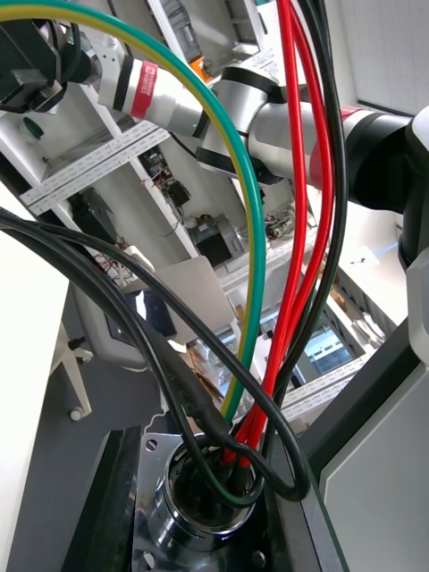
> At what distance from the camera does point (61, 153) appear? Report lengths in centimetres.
approximately 204.7 cm
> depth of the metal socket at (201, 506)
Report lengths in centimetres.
approximately 8.5 cm
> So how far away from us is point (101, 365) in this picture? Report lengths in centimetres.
approximately 219.8 cm
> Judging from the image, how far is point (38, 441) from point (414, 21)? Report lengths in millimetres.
approximately 3276 mm
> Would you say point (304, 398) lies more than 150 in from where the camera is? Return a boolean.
false
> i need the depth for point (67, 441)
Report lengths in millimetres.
approximately 1579 mm
